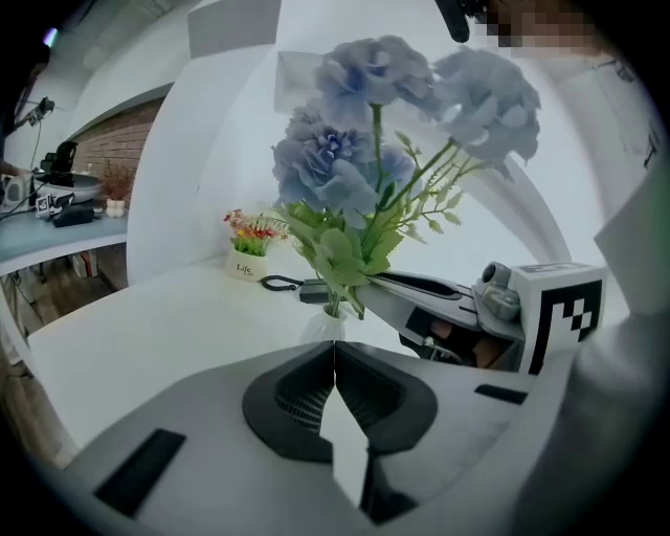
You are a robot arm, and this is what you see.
Of the two, pixel (300, 267) and pixel (205, 158), the farther is pixel (300, 267).
The estimated depth of pixel (214, 232) from the camera is 16.9 inches.
The photo places pixel (235, 158) at a depth of 14.8 inches.
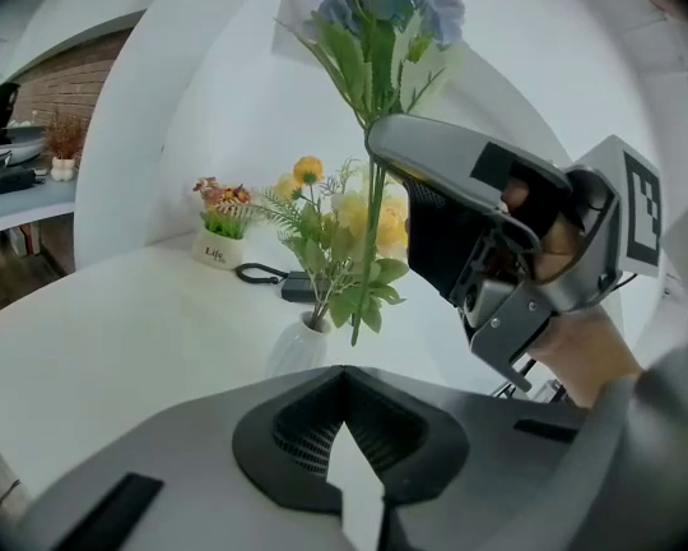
Of the two, pixel (502, 205) and the vase at pixel (296, 350), the farther is the vase at pixel (296, 350).
The estimated depth of pixel (414, 119) from the camera is 3.6 inches.
The photo places pixel (190, 389) at a depth of 6.7 inches.
